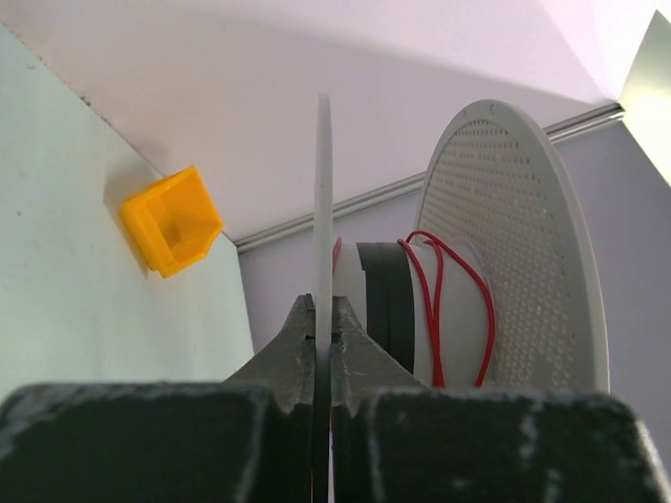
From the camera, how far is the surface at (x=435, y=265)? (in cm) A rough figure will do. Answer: 18
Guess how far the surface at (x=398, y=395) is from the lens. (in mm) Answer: 34
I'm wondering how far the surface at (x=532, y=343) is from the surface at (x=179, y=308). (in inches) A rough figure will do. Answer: 26
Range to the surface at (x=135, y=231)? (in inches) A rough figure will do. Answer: 24
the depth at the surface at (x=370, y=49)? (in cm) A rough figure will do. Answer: 71
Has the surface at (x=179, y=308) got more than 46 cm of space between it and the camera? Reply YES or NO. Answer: YES
